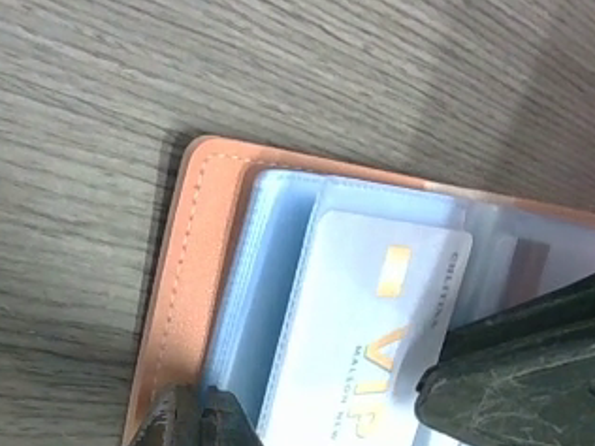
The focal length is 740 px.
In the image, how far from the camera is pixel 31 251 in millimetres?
125

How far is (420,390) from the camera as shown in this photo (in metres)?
0.166

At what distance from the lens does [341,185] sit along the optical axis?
0.155 m

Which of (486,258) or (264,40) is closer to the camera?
(264,40)

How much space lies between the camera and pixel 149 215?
0.453 feet

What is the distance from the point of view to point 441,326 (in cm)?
17.9

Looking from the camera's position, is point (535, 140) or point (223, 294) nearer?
point (223, 294)

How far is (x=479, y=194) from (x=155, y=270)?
8.7cm

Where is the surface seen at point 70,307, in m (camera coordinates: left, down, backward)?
(0.042, 0.015, -0.132)

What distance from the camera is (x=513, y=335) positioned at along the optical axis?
173 mm

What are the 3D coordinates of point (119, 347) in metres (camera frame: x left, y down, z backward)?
(0.034, 0.024, -0.139)

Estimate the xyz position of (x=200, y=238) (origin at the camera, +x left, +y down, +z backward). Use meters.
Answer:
(0.019, 0.003, -0.142)

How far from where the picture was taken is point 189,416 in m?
0.122

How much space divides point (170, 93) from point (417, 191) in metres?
0.062

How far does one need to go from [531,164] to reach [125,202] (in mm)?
116

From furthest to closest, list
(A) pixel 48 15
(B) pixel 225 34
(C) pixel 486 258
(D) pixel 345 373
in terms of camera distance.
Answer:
1. (C) pixel 486 258
2. (D) pixel 345 373
3. (B) pixel 225 34
4. (A) pixel 48 15

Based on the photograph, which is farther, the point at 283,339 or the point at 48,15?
the point at 283,339

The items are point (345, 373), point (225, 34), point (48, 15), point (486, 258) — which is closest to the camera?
point (48, 15)

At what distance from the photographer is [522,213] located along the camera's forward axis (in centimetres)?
19.6

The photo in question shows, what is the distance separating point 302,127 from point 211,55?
26mm

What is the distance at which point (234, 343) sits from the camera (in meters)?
0.147

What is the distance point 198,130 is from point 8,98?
3.6 cm
